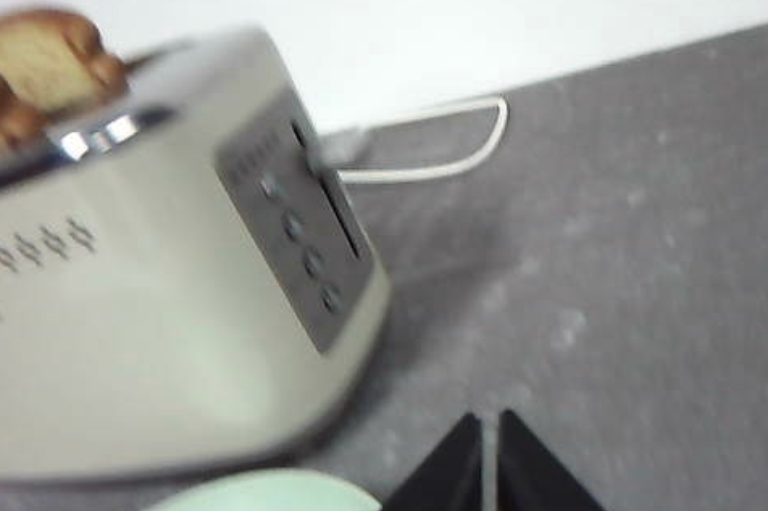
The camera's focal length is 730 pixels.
Q: Is the toaster at <176, 289> inside 10 cm of the manipulator's finger tips?
A: no
